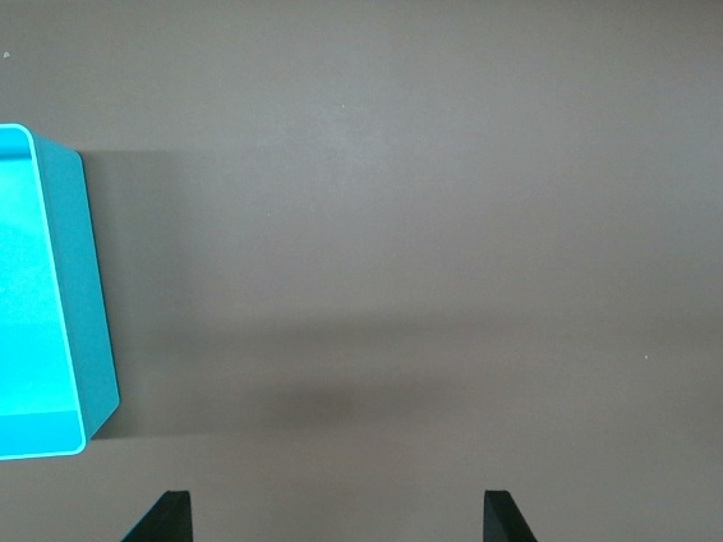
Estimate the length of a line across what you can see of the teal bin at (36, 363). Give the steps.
Real span ≈ 32.3 cm
Edge pixels: (38, 137), (38, 455)
Apparent span = 455 - 137 = 318 px
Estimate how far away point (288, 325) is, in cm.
59.4
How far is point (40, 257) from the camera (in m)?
0.561
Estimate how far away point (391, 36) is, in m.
0.534
